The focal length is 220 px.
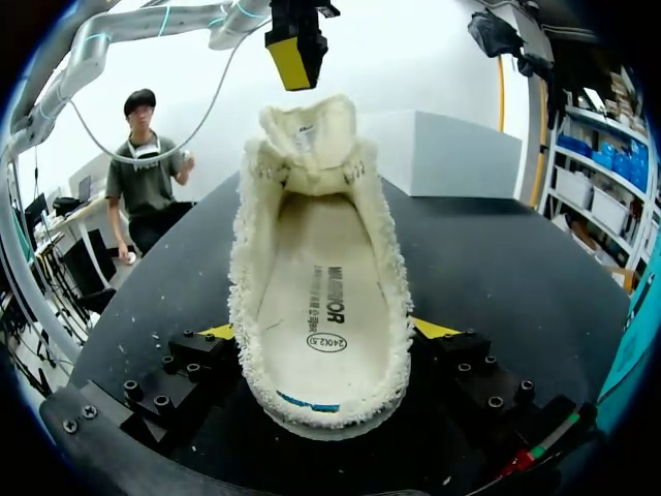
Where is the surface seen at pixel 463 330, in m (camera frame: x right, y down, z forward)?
(0.085, 0.055, 0.115)

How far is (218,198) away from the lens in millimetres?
366

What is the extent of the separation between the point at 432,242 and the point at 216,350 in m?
0.209

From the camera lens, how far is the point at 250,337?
7.8 centimetres

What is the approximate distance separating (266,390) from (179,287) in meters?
0.143

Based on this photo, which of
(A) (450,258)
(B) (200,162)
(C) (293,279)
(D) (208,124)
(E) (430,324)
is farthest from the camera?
(B) (200,162)

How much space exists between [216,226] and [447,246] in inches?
10.89

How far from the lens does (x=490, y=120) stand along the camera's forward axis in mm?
1194

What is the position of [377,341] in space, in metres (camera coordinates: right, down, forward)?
(0.020, 0.043, 0.088)

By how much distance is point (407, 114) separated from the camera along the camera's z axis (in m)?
0.286

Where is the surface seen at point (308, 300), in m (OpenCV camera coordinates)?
(-0.012, 0.029, 0.112)

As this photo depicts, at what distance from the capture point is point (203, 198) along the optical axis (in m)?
0.379

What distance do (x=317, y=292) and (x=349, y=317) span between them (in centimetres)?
2.3

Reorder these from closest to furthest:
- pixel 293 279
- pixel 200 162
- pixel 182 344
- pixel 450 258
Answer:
pixel 182 344, pixel 293 279, pixel 450 258, pixel 200 162

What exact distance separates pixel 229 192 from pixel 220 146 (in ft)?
3.874

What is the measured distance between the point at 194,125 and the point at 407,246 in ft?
5.371

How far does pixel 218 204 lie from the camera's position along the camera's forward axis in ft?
1.116

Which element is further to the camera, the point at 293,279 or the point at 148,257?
the point at 148,257

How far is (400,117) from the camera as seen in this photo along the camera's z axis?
31.1 cm

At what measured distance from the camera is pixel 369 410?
0.192 feet

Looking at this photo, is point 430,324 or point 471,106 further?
point 471,106

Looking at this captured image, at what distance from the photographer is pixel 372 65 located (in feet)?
3.447

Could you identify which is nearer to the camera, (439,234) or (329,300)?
(329,300)
